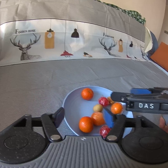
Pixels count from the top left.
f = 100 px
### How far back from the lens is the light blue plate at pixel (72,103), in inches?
10.5

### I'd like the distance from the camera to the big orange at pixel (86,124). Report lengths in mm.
195

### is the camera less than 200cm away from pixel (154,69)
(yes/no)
yes

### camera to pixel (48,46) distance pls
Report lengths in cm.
53.1

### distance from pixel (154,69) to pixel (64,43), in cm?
88.3

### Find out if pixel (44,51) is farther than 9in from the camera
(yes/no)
yes

